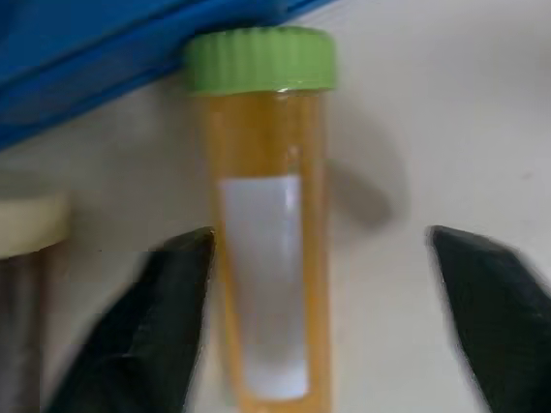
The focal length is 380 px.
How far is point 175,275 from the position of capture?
0.083 m

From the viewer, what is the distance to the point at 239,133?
0.086 meters

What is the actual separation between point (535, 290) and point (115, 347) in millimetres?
72

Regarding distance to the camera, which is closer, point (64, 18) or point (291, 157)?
point (64, 18)

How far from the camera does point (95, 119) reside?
0.358 feet

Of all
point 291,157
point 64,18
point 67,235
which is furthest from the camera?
point 67,235

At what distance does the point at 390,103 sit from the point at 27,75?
0.086 meters

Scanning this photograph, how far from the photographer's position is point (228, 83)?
8.0 cm

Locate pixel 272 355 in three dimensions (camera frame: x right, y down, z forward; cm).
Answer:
(-0.1, 3.8, 9.8)

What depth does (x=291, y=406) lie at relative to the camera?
0.103m

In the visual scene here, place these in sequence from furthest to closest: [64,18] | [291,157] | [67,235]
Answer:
[67,235], [291,157], [64,18]

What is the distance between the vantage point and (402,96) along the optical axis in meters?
0.107

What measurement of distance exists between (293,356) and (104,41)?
82 millimetres

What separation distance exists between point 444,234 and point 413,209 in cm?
2.0

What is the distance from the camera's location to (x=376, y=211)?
113mm

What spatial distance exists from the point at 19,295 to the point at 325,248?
0.268 ft

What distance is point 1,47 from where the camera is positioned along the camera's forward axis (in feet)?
0.213

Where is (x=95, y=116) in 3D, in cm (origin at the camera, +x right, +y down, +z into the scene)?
(-5.0, -2.5, 10.9)

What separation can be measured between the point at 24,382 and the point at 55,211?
0.049 meters

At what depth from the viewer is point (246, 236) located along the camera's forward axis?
0.297 ft

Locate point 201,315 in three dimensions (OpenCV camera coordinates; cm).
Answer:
(-1.9, 2.9, 10.2)

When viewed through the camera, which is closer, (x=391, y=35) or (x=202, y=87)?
(x=202, y=87)

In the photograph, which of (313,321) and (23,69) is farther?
(313,321)
